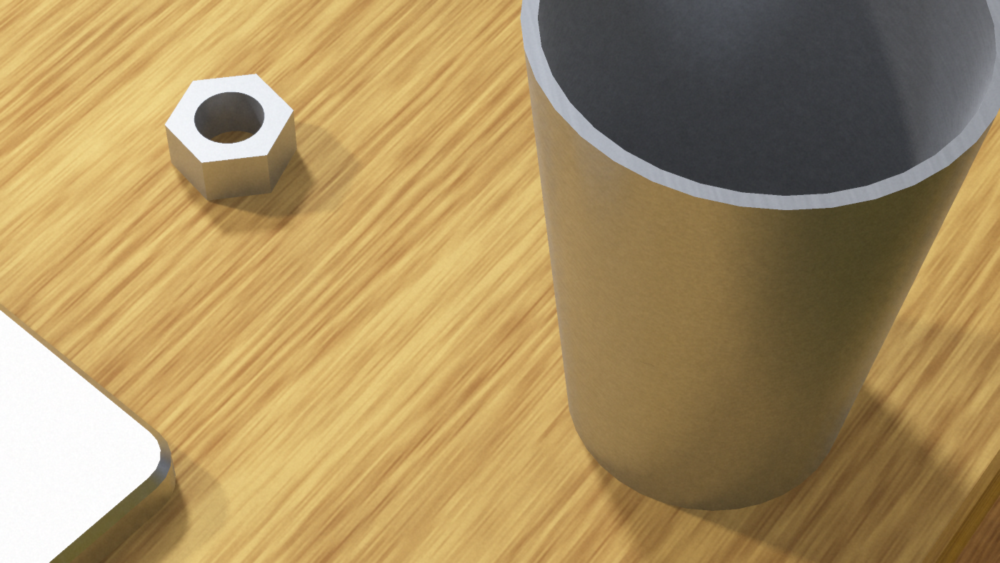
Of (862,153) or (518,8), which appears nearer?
(862,153)

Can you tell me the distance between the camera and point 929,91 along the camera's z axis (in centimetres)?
37.8

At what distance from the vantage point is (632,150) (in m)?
0.416

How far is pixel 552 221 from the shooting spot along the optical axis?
372 mm

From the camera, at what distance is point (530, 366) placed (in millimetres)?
442

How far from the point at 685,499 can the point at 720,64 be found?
89mm

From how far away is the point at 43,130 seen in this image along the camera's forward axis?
0.482 meters

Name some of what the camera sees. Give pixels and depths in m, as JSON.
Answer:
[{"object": "nut", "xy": [226, 114], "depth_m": 0.478}]

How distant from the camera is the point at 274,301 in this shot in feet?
1.483

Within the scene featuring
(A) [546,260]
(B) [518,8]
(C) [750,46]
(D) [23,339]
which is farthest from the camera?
(B) [518,8]

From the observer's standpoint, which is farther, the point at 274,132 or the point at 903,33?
the point at 274,132

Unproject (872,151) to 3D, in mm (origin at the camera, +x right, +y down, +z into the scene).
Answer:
(74, -26, 402)

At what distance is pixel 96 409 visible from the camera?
41.9cm

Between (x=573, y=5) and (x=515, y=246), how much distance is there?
99mm

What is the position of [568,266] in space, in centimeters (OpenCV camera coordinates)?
(1.3, -0.3, 37.5)

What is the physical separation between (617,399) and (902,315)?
89 millimetres

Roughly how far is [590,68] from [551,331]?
0.078 meters

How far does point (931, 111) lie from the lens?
1.242 feet
